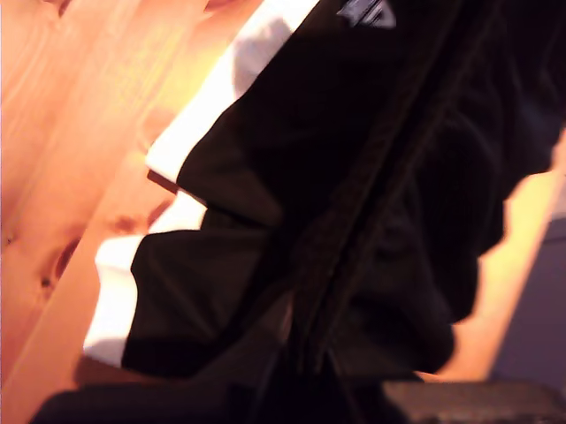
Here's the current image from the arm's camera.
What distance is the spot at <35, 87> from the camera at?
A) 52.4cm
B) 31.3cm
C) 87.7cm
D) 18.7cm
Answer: B
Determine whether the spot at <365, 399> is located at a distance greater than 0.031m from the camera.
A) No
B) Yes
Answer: B
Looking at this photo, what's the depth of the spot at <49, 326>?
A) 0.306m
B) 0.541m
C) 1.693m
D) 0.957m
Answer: A
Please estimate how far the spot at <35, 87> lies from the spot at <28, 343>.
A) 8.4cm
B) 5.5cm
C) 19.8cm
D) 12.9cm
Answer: C
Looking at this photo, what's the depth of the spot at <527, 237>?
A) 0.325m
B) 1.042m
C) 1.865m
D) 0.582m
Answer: A
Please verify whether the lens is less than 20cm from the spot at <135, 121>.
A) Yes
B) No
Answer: B
